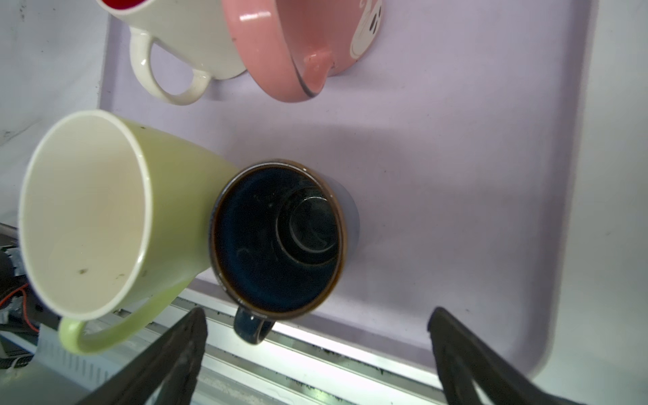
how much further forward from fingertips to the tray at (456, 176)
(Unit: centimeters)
7.2 cm
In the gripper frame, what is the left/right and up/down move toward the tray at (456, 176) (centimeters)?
right 9.3 cm and up 3.0 cm
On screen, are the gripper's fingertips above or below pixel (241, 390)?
above
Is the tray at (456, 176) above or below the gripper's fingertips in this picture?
above
